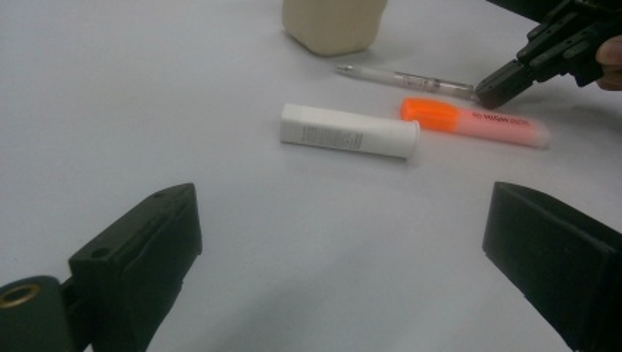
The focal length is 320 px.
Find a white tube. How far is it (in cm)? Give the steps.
Pixel: (319, 128)
Edges: (282, 122), (416, 141)
Size in pixels = √((416 - 282)² + (141 - 122)²) = 135 px
Real size ≈ 8.6 cm
Depth = focal length · real size / size in pixels = 320 · 8.6 / 135 = 20.4 cm
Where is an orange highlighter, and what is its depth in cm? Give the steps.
Pixel: (486, 125)
Edges: (400, 109), (549, 134)
Size in pixels = √((549 - 400)² + (134 - 109)²) = 151 px
Real size ≈ 12.0 cm
Depth = focal length · real size / size in pixels = 320 · 12.0 / 151 = 25.4 cm
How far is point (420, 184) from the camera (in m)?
0.205
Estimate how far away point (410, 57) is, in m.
0.338
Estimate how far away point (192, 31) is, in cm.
30.4
